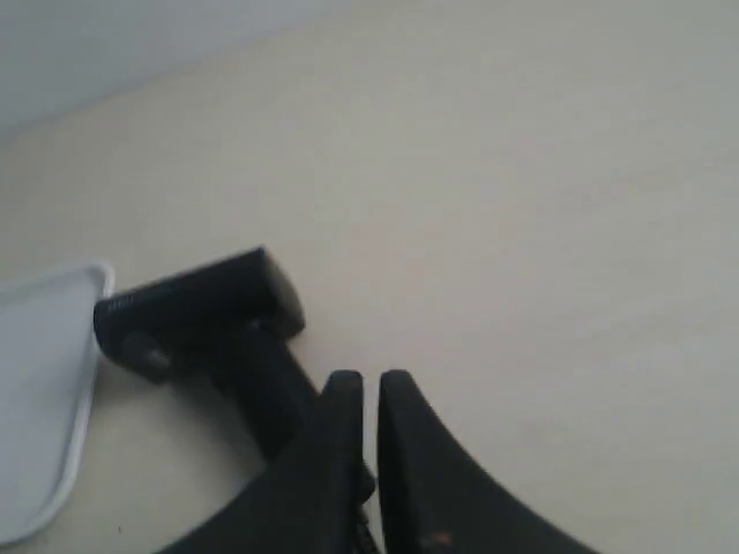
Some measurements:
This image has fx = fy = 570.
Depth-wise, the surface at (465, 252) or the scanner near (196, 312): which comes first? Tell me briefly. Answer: That's the scanner near (196, 312).
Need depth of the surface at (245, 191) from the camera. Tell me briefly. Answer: 43.7 centimeters, roughly.
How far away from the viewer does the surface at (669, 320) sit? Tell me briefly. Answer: Looks like 27.8 centimeters.
